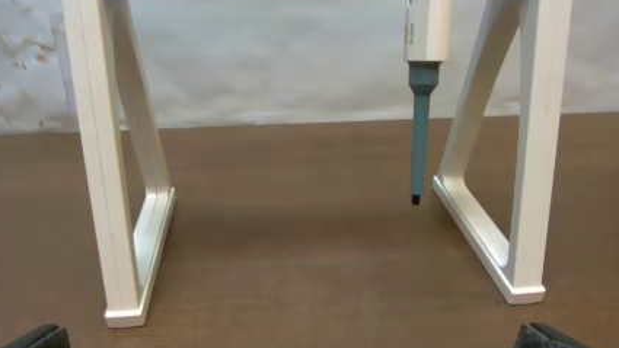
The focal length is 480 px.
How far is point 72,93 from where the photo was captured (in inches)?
23.16

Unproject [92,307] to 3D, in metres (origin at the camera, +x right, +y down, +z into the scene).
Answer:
(-0.158, 0.097, 0.338)

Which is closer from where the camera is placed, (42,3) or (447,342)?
(447,342)

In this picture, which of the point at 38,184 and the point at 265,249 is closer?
the point at 265,249

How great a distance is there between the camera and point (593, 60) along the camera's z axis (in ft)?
2.096

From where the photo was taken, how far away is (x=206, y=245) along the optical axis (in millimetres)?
403

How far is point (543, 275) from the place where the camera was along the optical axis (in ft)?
1.218

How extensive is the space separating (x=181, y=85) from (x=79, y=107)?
12.81 inches

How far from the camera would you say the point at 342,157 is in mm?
543

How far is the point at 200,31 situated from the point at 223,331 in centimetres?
38.3

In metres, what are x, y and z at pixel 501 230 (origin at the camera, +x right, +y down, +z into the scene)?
(0.168, 0.050, 0.424)

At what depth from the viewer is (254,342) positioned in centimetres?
31.2

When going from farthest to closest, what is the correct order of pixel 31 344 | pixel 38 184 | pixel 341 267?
pixel 38 184
pixel 341 267
pixel 31 344

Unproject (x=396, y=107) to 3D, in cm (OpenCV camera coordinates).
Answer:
(11.5, -8.8, 64.0)

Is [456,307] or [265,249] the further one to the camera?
[265,249]

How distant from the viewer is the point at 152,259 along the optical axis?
0.364 m

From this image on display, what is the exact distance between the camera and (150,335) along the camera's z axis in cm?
31.6

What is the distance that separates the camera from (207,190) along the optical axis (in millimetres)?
482

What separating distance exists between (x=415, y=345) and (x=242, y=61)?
40.8 cm

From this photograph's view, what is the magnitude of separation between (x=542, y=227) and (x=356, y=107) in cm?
34.8

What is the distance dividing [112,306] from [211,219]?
13.5 cm

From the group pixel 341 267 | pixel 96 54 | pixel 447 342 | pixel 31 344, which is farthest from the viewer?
pixel 341 267

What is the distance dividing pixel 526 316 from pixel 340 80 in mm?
374
